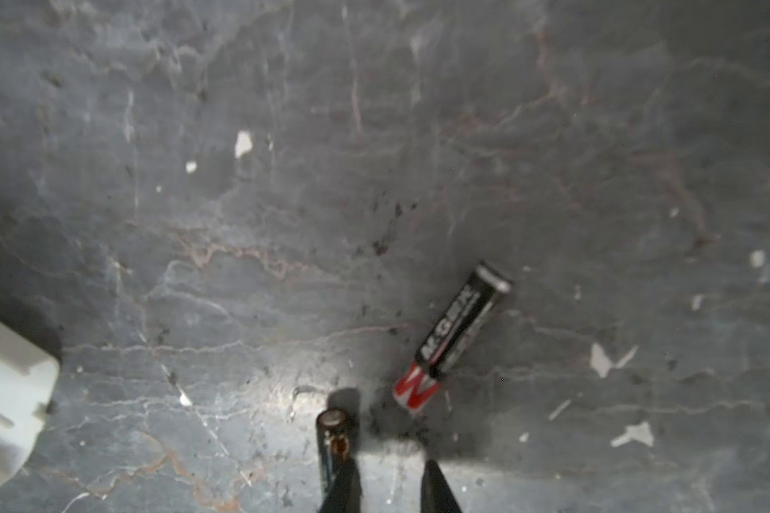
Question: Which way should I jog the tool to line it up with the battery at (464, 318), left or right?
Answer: right

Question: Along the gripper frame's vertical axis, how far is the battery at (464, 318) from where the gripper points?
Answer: 4.4 cm up

